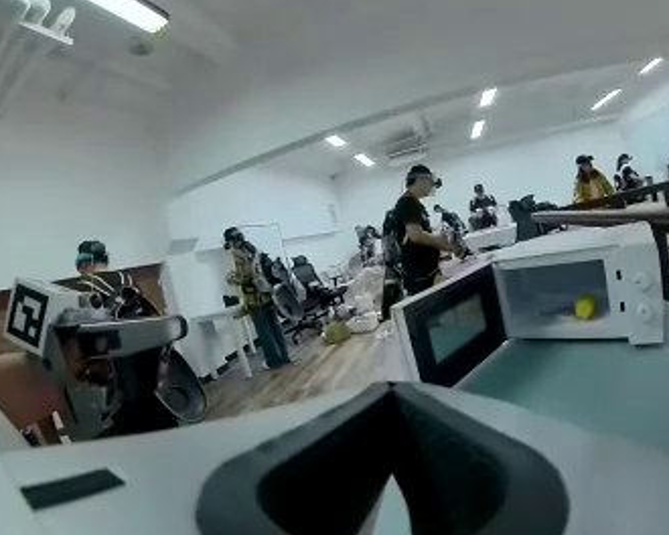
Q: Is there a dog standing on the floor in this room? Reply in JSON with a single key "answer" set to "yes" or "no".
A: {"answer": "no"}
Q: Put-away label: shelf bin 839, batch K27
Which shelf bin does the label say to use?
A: The label says to use shelf bin 839.
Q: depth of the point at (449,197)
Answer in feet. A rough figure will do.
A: Approx. 16 feet
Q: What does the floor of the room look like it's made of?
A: The floor looks like it's made of wood or wood-effect planks.
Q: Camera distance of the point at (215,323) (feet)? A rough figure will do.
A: Approx. 12 feet
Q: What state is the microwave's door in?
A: The microwave's door is open.
